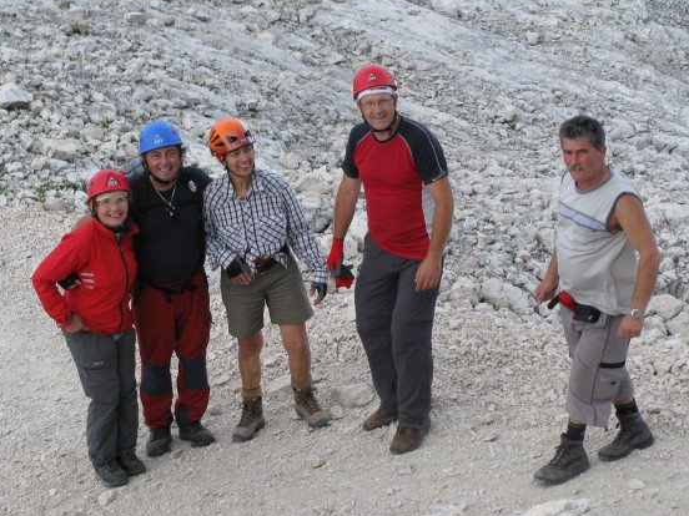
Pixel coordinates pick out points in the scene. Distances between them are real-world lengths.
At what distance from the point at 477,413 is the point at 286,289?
5.17 ft

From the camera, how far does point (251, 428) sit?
20.5 ft

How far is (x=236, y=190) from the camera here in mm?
5708

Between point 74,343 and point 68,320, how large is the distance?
0.20m

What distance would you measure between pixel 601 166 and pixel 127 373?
302 cm

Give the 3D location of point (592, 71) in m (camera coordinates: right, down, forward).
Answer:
(4.30, -3.24, 16.08)

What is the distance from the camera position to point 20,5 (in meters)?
13.5

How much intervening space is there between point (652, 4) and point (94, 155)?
13357mm

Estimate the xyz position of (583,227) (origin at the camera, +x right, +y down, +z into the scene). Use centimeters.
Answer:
(128, -16, 498)

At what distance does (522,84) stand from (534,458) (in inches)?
405

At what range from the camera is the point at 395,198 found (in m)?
5.57

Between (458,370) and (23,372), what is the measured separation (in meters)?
3.43

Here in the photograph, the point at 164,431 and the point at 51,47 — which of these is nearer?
the point at 164,431

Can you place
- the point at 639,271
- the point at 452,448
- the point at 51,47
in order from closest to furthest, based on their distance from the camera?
the point at 639,271
the point at 452,448
the point at 51,47

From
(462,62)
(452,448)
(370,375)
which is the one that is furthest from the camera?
(462,62)

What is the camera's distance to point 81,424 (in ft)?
21.7

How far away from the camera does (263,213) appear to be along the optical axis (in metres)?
5.77

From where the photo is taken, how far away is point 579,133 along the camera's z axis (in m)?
4.85

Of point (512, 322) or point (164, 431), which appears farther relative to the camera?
point (512, 322)

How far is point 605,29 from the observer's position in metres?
17.6

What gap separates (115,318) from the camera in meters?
5.43

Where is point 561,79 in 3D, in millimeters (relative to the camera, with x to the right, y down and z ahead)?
(3595, -2973, 15386)

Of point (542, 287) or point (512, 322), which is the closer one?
point (542, 287)
